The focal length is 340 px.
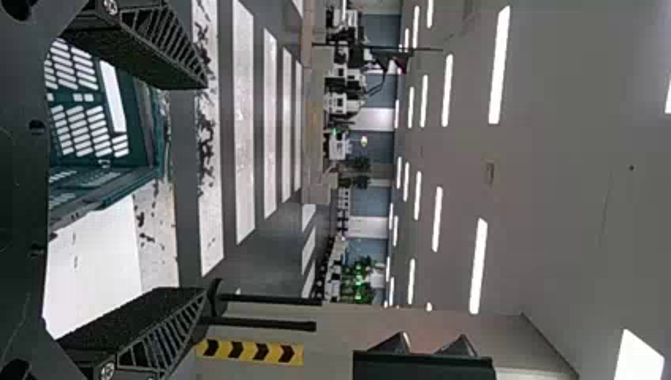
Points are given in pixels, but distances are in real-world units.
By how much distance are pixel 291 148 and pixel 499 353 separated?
4.08 m

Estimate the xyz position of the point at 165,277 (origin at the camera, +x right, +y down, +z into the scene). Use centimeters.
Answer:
(-104.4, 55.0, 209.4)

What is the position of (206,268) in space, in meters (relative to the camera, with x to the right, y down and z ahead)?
(-1.005, 0.623, 2.664)

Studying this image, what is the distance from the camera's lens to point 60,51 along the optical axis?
1.360 feet

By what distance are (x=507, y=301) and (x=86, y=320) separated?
368.1 centimetres

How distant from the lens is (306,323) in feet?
8.00

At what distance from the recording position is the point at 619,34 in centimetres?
207.5

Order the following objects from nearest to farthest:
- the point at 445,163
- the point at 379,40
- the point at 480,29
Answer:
the point at 480,29
the point at 445,163
the point at 379,40

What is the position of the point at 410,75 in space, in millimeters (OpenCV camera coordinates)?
(2297, -3472, 10497)

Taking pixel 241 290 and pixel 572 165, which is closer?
pixel 572 165

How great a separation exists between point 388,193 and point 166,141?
11.98m

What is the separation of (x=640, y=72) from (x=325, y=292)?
8045 millimetres

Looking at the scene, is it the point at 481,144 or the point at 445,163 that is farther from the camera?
the point at 445,163

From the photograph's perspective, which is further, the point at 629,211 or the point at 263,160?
the point at 263,160

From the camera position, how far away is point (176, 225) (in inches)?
86.78

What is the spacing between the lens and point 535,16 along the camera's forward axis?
312.5 cm

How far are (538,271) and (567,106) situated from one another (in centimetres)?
135.3

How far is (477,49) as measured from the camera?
184.58 inches

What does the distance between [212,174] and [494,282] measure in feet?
10.23

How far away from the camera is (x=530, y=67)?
3.16m

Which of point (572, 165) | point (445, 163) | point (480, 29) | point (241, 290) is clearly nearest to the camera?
point (572, 165)

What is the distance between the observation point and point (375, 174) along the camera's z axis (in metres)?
13.63

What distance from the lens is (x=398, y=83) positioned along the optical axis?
13193 millimetres
